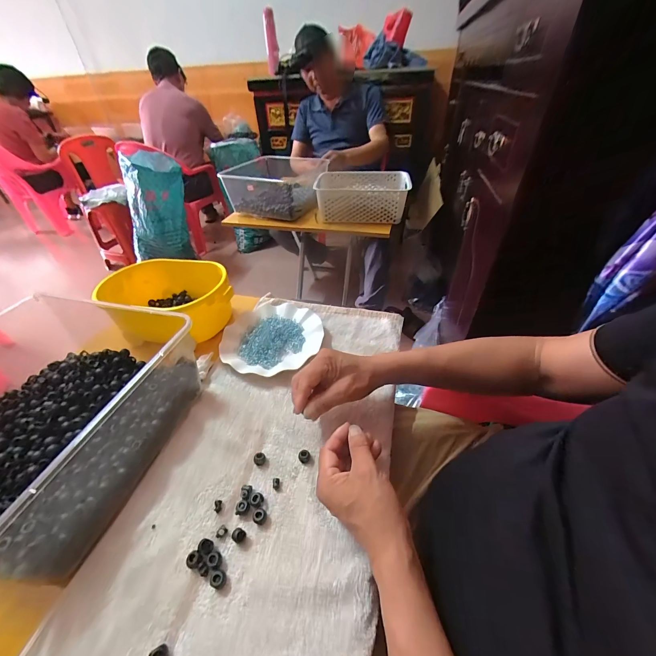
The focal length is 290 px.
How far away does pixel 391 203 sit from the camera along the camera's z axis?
94.6cm

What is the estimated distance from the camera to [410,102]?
1541 mm

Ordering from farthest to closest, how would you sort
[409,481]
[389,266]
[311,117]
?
[311,117] → [389,266] → [409,481]

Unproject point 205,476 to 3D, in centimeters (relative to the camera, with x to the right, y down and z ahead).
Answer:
(-15.7, 19.2, 37.8)

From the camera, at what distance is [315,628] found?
27.0cm

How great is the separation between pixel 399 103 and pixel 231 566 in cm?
195.5

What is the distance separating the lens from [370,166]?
1532 millimetres

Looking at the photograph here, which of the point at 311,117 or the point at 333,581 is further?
the point at 311,117

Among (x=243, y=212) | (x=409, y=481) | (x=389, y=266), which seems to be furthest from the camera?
(x=389, y=266)

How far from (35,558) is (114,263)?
6.384 ft

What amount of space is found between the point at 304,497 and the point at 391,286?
118.4 cm

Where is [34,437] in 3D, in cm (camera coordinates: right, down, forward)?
(-38.9, 14.5, 38.9)

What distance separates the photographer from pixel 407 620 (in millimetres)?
232

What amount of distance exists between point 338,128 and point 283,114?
13.18 inches

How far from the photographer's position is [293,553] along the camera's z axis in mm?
313

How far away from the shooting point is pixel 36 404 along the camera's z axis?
423 mm

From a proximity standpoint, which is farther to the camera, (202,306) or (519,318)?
(519,318)

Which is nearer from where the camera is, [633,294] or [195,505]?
[195,505]

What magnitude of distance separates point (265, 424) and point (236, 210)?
0.930 meters

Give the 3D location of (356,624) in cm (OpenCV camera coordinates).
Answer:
(2.6, 27.5, 27.2)

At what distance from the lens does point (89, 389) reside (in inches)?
17.35

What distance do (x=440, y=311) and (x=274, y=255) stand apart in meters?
1.336

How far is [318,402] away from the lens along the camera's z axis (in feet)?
1.218
